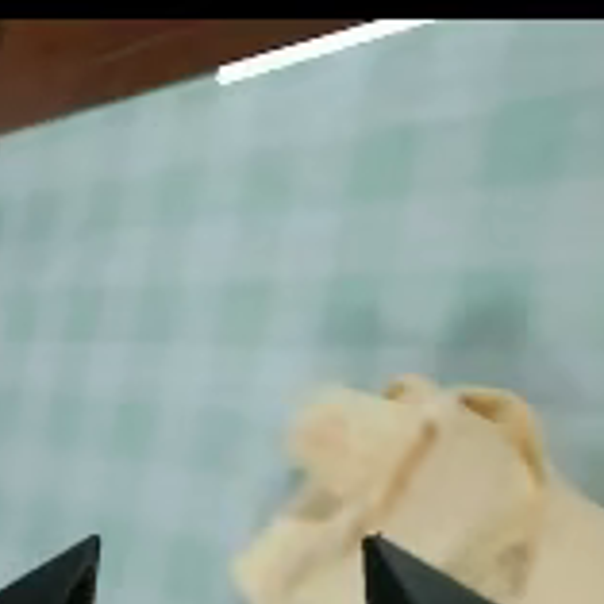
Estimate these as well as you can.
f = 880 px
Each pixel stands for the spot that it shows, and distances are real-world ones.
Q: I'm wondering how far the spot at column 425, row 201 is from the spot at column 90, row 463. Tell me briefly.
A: I'd say 28.2 cm.
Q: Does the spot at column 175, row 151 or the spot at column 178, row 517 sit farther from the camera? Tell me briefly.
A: The spot at column 175, row 151 sits farther back.
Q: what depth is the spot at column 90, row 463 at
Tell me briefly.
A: Estimated at 56.7 cm.
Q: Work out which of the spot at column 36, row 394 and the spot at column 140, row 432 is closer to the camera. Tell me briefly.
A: The closer one is the spot at column 140, row 432.
